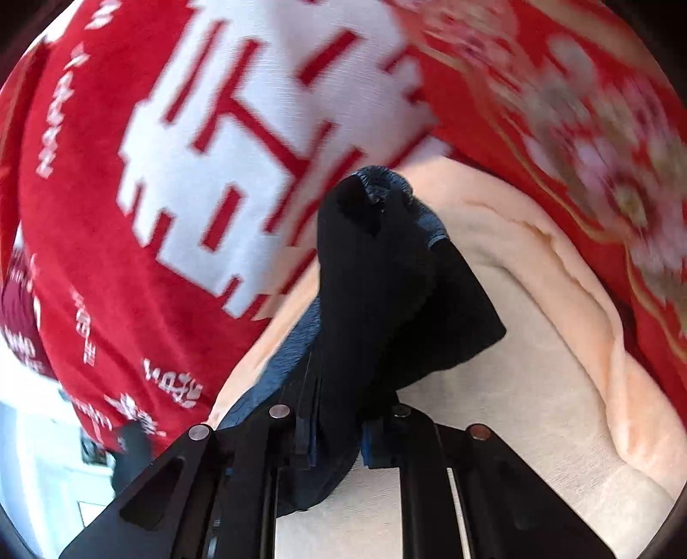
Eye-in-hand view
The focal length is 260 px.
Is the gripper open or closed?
It is closed on the dark cloth item.
Is the spot at column 504, row 185 out past 400 millimeters from the camera? Return a boolean.
False
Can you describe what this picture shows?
A black robotic gripper holds a bunched-up black and blue cloth item over a pale cream and peach surface, with red patterned fabrics behind it.
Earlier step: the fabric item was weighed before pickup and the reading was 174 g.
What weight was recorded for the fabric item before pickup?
174 g
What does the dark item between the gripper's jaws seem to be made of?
Fabric
